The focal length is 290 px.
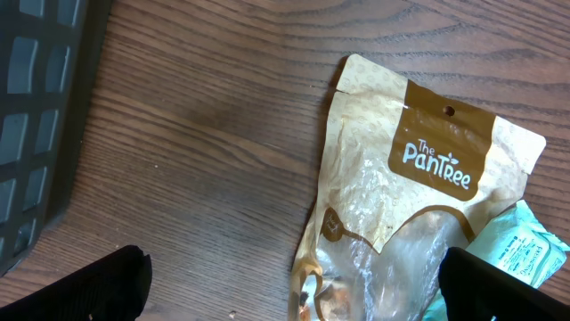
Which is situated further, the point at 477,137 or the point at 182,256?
the point at 182,256

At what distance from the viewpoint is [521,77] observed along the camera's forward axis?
196mm

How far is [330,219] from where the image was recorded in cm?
18.7

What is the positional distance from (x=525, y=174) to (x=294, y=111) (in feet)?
0.568

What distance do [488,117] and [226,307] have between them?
25.1cm

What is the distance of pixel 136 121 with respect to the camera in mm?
215

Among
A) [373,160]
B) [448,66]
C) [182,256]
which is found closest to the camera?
[373,160]

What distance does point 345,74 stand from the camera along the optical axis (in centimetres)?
18.4

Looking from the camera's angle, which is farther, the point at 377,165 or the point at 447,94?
the point at 447,94

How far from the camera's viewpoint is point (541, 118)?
0.201 metres

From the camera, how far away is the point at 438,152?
18.4 centimetres

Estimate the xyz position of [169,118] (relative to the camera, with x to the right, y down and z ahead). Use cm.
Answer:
(-8.6, -3.2, 21.3)

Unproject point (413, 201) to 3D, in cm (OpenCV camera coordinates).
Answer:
(8.0, 2.5, 18.0)

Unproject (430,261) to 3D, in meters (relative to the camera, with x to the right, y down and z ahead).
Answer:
(0.094, 0.065, 0.187)

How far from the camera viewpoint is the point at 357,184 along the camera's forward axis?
17.7 centimetres

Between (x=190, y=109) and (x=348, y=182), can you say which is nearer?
(x=348, y=182)

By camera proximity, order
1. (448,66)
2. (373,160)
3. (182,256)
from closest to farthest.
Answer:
(373,160) < (448,66) < (182,256)

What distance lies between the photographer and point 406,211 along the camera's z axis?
0.591ft

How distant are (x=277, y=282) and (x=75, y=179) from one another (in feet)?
0.597

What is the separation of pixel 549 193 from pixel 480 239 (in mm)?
82

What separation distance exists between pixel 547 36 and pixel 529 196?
112 millimetres

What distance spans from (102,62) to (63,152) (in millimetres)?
69

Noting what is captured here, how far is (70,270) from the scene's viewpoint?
247 mm
